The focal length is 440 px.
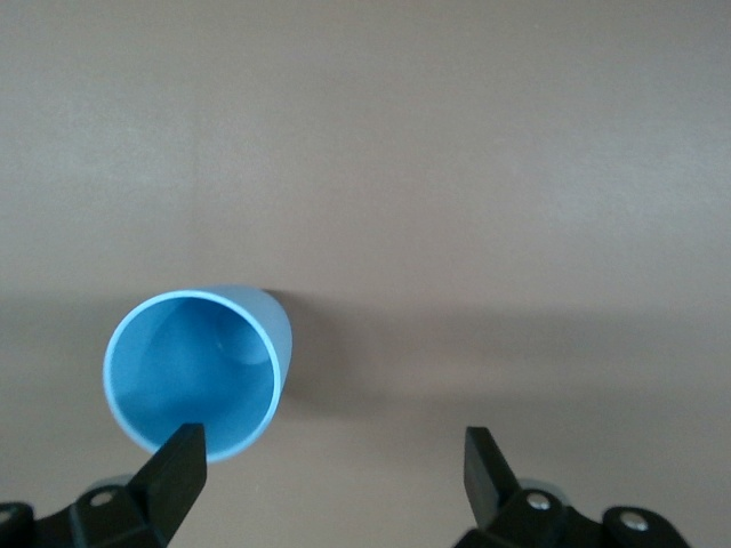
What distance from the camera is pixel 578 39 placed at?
11.11 inches

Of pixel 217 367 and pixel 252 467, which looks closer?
pixel 217 367

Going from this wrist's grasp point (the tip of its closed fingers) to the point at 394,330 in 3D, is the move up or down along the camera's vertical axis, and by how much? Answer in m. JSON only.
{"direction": "up", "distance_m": 0.023}

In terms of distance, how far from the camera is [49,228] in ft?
0.94

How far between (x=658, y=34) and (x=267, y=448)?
14.84 inches

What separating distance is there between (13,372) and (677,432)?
1.510ft

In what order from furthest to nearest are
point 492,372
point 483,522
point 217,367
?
point 492,372
point 217,367
point 483,522

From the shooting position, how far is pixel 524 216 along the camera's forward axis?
0.960ft

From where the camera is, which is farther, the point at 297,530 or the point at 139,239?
the point at 297,530

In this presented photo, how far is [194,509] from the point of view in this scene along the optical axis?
30.7 centimetres

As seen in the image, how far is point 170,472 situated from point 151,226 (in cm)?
20.6

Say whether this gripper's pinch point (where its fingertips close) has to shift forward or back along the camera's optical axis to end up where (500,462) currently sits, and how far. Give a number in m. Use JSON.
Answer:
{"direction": "back", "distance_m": 0.041}

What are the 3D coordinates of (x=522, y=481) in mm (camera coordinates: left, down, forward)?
(-109, 145, 310)

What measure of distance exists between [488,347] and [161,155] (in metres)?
0.25

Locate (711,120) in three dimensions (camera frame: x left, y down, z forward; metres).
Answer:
(-0.226, -0.103, 0.289)

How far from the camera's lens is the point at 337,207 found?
0.29m

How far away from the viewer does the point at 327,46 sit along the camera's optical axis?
0.28 meters

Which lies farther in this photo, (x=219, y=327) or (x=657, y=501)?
(x=657, y=501)

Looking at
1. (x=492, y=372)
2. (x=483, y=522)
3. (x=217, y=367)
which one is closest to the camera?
(x=483, y=522)

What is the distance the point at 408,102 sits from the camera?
11.18 inches

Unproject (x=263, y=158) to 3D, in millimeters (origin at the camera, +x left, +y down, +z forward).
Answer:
(68, -76, 286)

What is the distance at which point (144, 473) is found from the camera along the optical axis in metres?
0.12

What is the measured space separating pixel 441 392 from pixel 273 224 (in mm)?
160

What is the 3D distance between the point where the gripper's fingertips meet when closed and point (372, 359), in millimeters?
136

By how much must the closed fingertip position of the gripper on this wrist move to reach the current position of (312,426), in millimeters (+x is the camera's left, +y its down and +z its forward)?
(28, 44, 139)

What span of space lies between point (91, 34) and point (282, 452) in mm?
299

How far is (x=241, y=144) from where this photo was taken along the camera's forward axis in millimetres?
284
